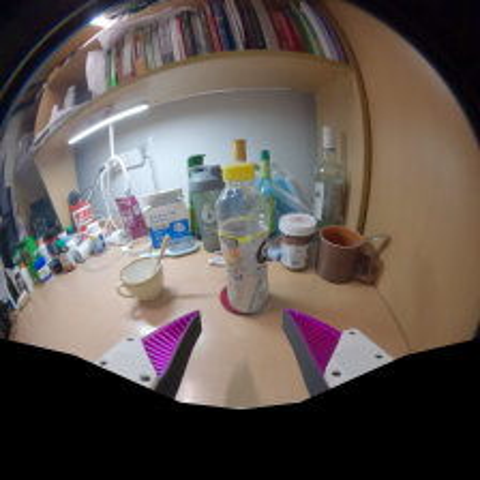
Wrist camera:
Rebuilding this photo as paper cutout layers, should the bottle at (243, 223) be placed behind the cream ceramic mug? No
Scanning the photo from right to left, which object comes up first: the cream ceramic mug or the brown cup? The brown cup
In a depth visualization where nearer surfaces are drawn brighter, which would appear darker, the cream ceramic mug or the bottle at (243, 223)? The cream ceramic mug
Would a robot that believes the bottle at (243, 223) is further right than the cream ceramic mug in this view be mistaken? No
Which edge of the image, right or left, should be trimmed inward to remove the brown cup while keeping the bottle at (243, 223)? Right
